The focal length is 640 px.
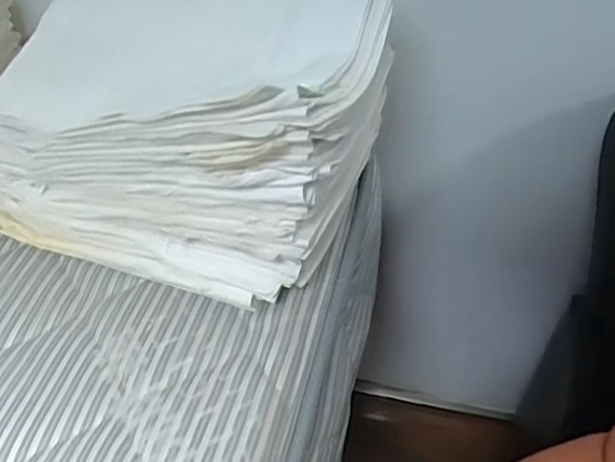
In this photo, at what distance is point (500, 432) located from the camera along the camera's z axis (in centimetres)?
127.5

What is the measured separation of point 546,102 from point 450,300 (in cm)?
52.4

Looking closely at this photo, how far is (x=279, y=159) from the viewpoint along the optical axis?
1.297 feet

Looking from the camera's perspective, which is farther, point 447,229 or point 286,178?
point 447,229

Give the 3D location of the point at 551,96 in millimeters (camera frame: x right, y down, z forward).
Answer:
(235, -129, 619)

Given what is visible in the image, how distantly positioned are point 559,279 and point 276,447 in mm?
750

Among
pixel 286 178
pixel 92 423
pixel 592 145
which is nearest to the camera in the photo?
pixel 286 178

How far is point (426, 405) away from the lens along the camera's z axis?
128.5 cm

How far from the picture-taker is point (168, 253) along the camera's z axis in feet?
1.599

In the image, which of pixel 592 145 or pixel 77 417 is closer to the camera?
pixel 77 417

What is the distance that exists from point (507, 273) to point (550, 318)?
0.163 meters

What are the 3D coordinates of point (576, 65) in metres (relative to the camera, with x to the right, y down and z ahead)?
(0.238, -0.147, 0.571)

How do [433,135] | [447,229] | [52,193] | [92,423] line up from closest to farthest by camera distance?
[92,423] < [52,193] < [433,135] < [447,229]

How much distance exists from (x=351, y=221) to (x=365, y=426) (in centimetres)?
85.0

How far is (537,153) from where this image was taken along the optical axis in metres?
0.750

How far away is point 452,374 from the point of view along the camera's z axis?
4.053 ft

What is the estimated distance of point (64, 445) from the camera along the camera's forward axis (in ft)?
1.439

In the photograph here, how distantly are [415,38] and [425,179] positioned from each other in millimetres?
322

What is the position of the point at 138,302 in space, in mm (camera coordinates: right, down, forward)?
(-137, 58, 517)

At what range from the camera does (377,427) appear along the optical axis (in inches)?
52.07

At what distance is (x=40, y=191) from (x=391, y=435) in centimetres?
100.4

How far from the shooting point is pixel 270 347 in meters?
0.480
